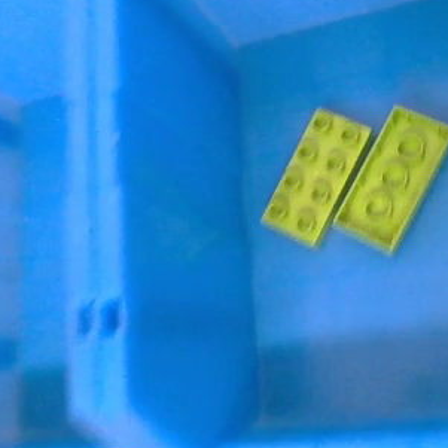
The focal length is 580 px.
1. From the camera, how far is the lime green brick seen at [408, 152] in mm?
About 275 mm
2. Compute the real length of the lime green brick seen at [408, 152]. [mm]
About 64 mm
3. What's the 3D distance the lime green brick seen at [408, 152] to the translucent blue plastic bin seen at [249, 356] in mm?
About 125 mm
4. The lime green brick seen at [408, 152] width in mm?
About 33 mm
